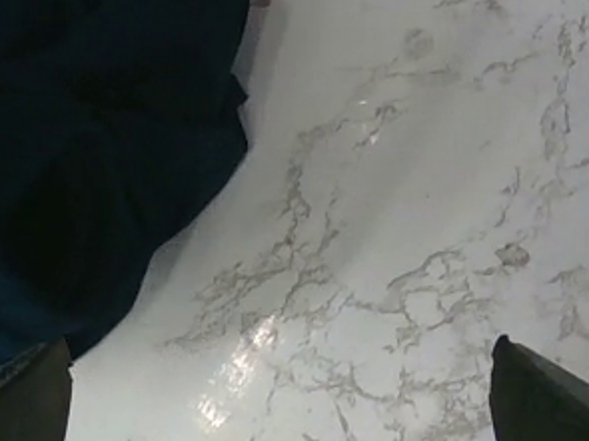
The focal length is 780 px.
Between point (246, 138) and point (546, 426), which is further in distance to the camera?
point (246, 138)

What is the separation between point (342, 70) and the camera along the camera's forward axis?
0.343 metres

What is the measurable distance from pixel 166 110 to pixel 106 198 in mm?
62

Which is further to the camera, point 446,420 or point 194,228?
point 194,228

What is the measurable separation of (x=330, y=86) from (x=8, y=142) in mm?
142

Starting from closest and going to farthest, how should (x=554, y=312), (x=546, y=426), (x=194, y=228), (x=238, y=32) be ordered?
(x=546, y=426), (x=554, y=312), (x=238, y=32), (x=194, y=228)

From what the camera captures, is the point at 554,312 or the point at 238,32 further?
the point at 238,32

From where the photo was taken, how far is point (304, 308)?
344 millimetres

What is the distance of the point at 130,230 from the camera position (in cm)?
30.2

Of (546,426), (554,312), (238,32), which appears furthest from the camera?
(238,32)

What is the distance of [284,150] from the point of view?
13.85 inches

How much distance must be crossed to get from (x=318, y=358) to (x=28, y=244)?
0.137 metres

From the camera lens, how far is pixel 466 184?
0.319 metres

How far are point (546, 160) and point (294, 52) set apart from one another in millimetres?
120

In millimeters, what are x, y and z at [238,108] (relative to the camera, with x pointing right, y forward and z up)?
(-26, 359, 51)

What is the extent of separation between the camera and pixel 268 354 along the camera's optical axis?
350 millimetres

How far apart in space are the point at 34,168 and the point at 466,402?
0.189m

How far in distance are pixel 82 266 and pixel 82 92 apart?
0.293 ft

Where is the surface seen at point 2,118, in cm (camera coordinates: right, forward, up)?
(-9.9, 26.5, 3.4)

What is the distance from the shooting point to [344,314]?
1.106ft

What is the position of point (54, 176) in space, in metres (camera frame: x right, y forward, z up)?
(-0.084, 0.273, 0.015)

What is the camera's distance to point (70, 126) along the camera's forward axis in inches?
10.93

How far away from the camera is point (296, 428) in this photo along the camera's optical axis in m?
0.343
